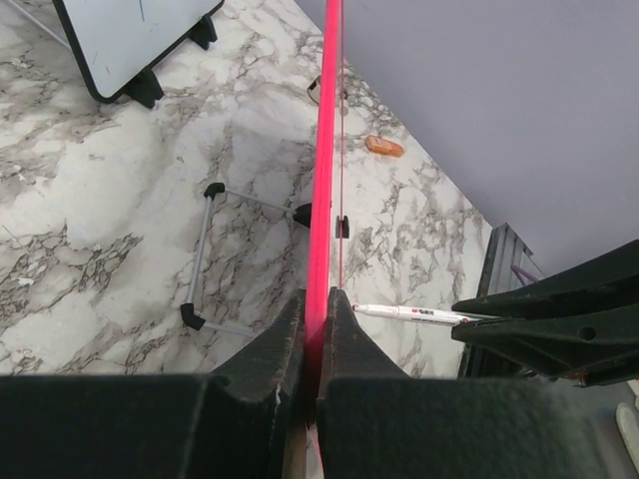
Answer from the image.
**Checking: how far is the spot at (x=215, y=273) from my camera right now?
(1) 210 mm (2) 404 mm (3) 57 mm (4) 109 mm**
2

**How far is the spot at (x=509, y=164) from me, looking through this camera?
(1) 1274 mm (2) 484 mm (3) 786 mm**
3

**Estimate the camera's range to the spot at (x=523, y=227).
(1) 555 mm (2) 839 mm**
2

